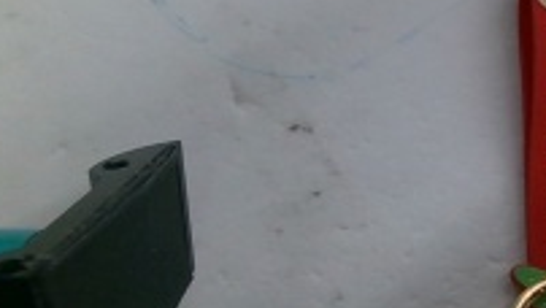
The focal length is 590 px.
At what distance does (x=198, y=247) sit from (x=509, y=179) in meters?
0.07

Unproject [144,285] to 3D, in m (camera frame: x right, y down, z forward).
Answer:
(-0.017, 0.018, 0.087)

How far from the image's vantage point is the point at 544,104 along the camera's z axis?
11.4 cm

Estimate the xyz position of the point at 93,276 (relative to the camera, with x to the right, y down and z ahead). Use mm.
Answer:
(-21, 14, 74)

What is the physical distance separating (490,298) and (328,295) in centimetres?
3.3

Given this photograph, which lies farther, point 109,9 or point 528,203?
point 109,9

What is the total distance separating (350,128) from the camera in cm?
12.5

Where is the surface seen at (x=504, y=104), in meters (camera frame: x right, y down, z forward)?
(0.051, -0.011, 0.124)

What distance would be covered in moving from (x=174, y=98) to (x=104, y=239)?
0.186ft

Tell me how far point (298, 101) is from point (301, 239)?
2.9cm

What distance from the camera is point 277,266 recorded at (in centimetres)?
11.8

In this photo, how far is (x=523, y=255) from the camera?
115 mm

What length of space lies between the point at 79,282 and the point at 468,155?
82 millimetres

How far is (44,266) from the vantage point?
6.7 cm

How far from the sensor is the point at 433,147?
12.2 centimetres

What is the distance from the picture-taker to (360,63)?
12.9 cm

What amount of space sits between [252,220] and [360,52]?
44mm

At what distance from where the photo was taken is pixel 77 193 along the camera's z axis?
124 millimetres

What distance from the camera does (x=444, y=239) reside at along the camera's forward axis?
117mm
